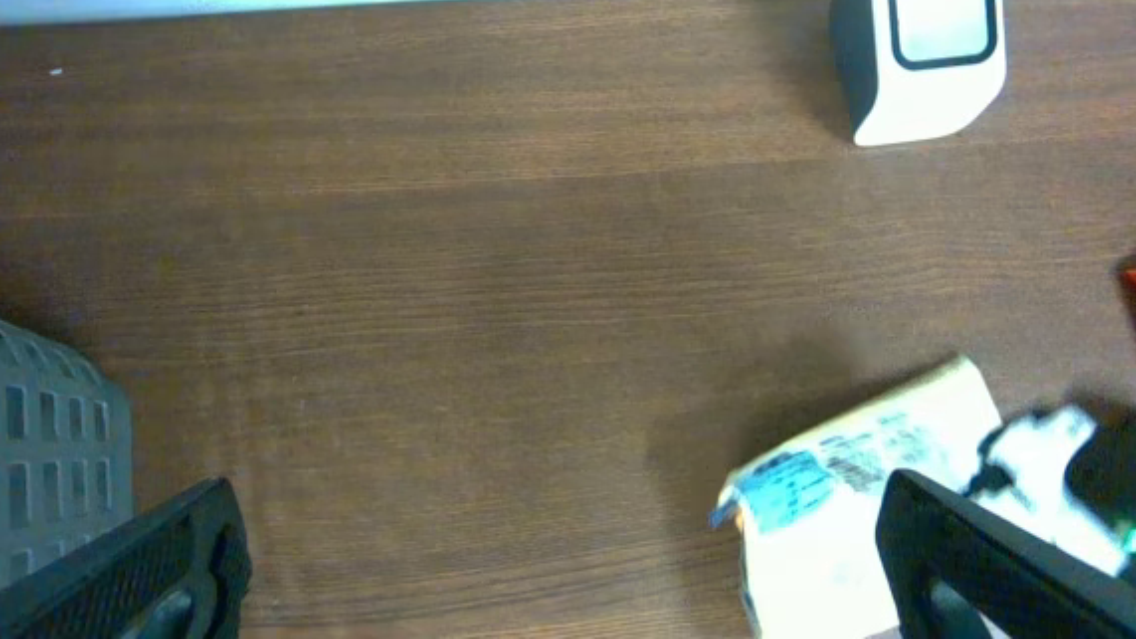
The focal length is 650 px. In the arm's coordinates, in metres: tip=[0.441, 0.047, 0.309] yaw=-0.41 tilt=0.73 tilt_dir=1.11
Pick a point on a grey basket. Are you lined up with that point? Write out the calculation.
Grey basket: at (30, 492)
Where the gripper would land if it went straight down: (540, 472)
Error right in the picture ≈ -0.237 m
Error up in the picture ≈ -0.011 m
Picture right, in the arm's axes = (cos(yaw), sin(yaw)) = (cos(-0.41), sin(-0.41)) = (0.917, -0.399)
Picture up, in the arm's axes = (-sin(yaw), cos(yaw)) = (0.399, 0.917)
Move = error right × picture right + error up × picture up = -0.237 × (0.917, -0.399) + (-0.011) × (0.399, 0.917) = (-0.222, 0.084) m
Target = tip + move = (0.441, 0.047) + (-0.222, 0.084) = (0.219, 0.131) m
Distance to move = √((-0.222)² + 0.084²) = 0.237 m
Lined up (within 0.02 m)? 0.237 ≥ 0.02, so no
